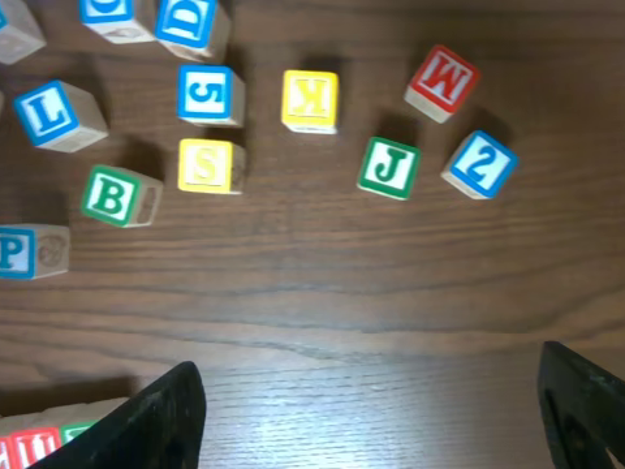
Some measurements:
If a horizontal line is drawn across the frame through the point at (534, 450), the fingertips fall above it.
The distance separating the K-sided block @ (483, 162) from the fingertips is 18 centimetres.
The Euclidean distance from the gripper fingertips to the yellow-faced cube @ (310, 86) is 19 centimetres.
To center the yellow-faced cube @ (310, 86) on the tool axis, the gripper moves 3 centimetres to the left and 5 centimetres up.
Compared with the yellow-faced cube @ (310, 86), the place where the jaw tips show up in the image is lower.
